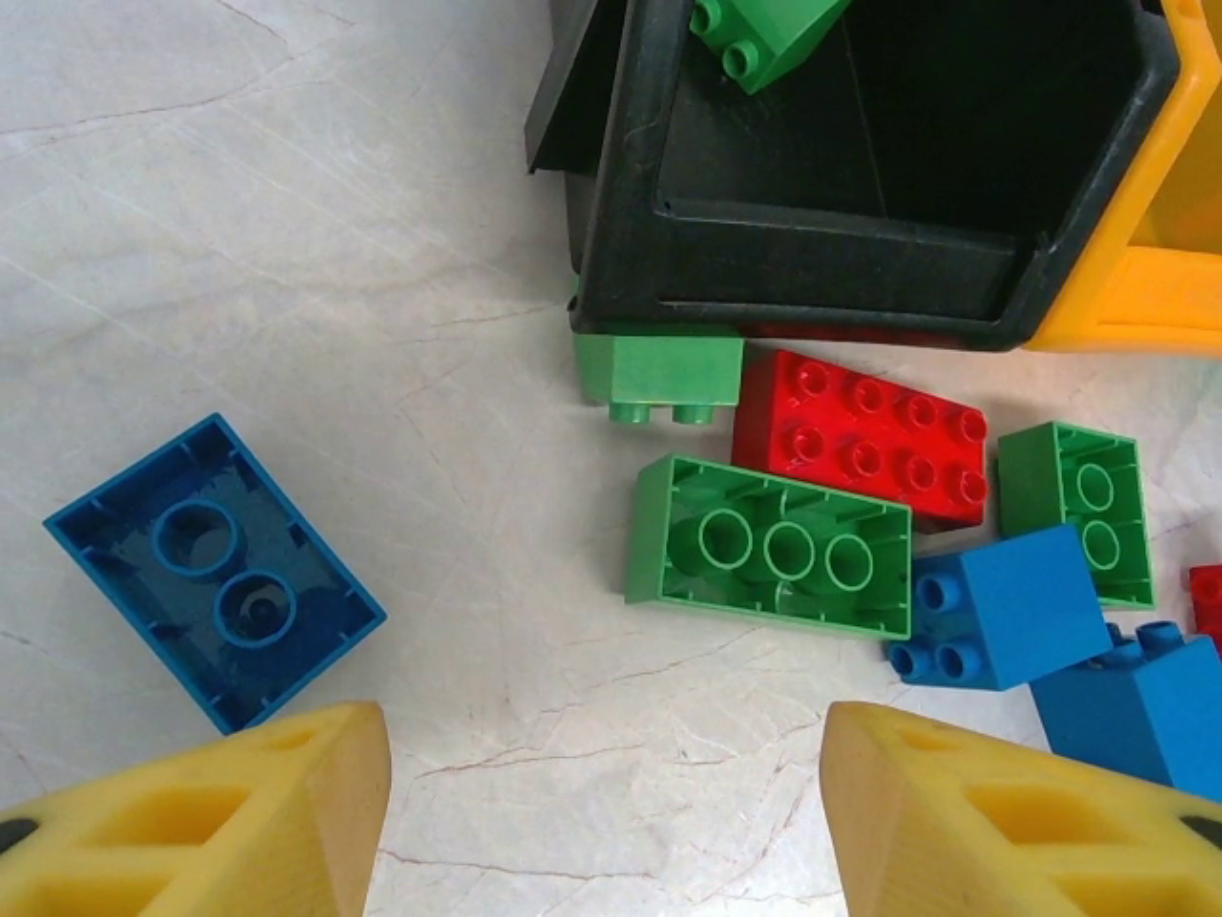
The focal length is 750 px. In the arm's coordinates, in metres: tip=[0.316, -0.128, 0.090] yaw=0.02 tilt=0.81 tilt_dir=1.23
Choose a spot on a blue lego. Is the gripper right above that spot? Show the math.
Blue lego: pixel (239, 577)
Going straight down, the gripper lands at: (485, 722)
Error right in the image ≈ -0.049 m
Error up in the image ≈ 0.025 m
Image right, in the arm's axes = (cos(yaw), sin(yaw)) = (cos(0.02), sin(0.02)) = (1.000, 0.020)
Image up, in the arm's axes = (-sin(yaw), cos(yaw)) = (-0.020, 1.000)
Move = error right * image right + error up * image up = -0.049 * (1.000, 0.020) + 0.025 * (-0.020, 1.000) = (-0.050, 0.024) m
Target = tip + move = (0.316, -0.128) + (-0.050, 0.024) = (0.266, -0.104) m
Distance to move = sqrt((-0.050)^2 + 0.024^2) = 0.055 m
Lined up (within 0.02 m)? 0.055 >= 0.02, so no
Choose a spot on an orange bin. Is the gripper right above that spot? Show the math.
Orange bin: pixel (1142, 287)
Going straight down, the gripper lands at: (485, 722)
Error right in the image ≈ 0.153 m
Error up in the image ≈ 0.104 m
Image right, in the arm's axes = (cos(yaw), sin(yaw)) = (cos(0.02), sin(0.02)) = (1.000, 0.020)
Image up, in the arm's axes = (-sin(yaw), cos(yaw)) = (-0.020, 1.000)
Move = error right * image right + error up * image up = 0.153 * (1.000, 0.020) + 0.104 * (-0.020, 1.000) = (0.151, 0.107) m
Target = tip + move = (0.316, -0.128) + (0.151, 0.107) = (0.467, -0.021) m
Distance to move = sqrt(0.151^2 + 0.107^2) = 0.185 m
Lined up (within 0.02 m)? 0.185 >= 0.02, so no
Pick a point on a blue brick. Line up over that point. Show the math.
Blue brick: pixel (1135, 711)
Going straight down, the gripper lands at: (485, 722)
Error right in the image ≈ 0.153 m
Error up in the image ≈ 0.001 m
Image right, in the arm's axes = (cos(yaw), sin(yaw)) = (cos(0.02), sin(0.02)) = (1.000, 0.020)
Image up, in the arm's axes = (-sin(yaw), cos(yaw)) = (-0.020, 1.000)
Move = error right * image right + error up * image up = 0.153 * (1.000, 0.020) + 0.001 * (-0.020, 1.000) = (0.153, 0.004) m
Target = tip + move = (0.316, -0.128) + (0.153, 0.004) = (0.469, -0.124) m
Distance to move = sqrt(0.153^2 + 0.004^2) = 0.153 m
Lined up already (within 0.02 m)? 0.153 >= 0.02, so no
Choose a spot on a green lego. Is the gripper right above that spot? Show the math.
Green lego: pixel (1062, 472)
Going straight down, the gripper lands at: (485, 722)
Error right in the image ≈ 0.146 m
Error up in the image ≈ 0.061 m
Image right, in the arm's axes = (cos(yaw), sin(yaw)) = (cos(0.02), sin(0.02)) = (1.000, 0.020)
Image up, in the arm's axes = (-sin(yaw), cos(yaw)) = (-0.020, 1.000)
Move = error right * image right + error up * image up = 0.146 * (1.000, 0.020) + 0.061 * (-0.020, 1.000) = (0.145, 0.064) m
Target = tip + move = (0.316, -0.128) + (0.145, 0.064) = (0.461, -0.064) m
Distance to move = sqrt(0.145^2 + 0.064^2) = 0.158 m
Lined up (within 0.02 m)? 0.158 >= 0.02, so no
